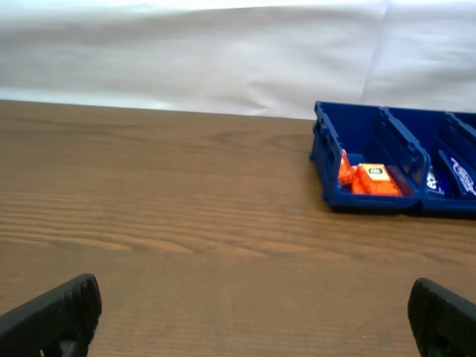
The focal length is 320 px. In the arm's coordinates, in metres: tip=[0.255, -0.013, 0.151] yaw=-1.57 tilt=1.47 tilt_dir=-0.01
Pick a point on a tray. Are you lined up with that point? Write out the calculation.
Tray: pixel (373, 202)
Going straight down, the gripper lands: below the picture
Gap right in the picture ≈ 0.139 m
Gap up in the picture ≈ 0.243 m
Picture right, in the arm's axes = (cos(yaw), sin(yaw)) = (cos(-1.57), sin(-1.57)) = (0.001, -1.000)
Picture up, in the arm's axes = (-sin(yaw), cos(yaw)) = (1.000, 0.001)
Move = gap right * picture right + gap up * picture up = 0.139 * (0.001, -1.000) + 0.243 * (1.000, 0.001) = (0.243, -0.139) m
New position = tip + move = (0.255, -0.013) + (0.243, -0.139) = (0.498, -0.152) m
Distance to move = sqrt(0.243^2 + (-0.139)^2) = 0.280 m
Lined up (within 0.02 m)? 0.280 >= 0.02, so no
